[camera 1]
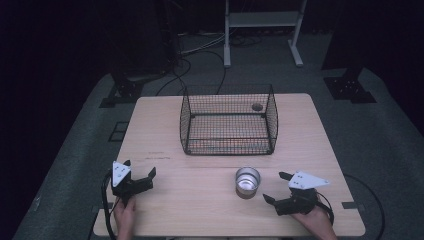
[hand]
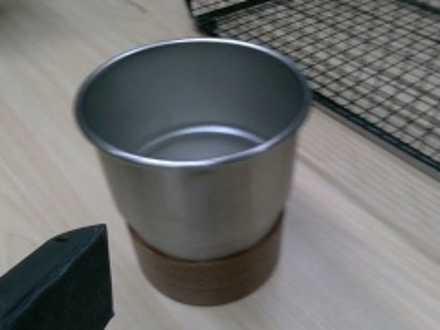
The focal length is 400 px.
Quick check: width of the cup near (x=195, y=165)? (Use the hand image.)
6.9 cm
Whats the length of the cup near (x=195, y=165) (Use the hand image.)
10.7 cm
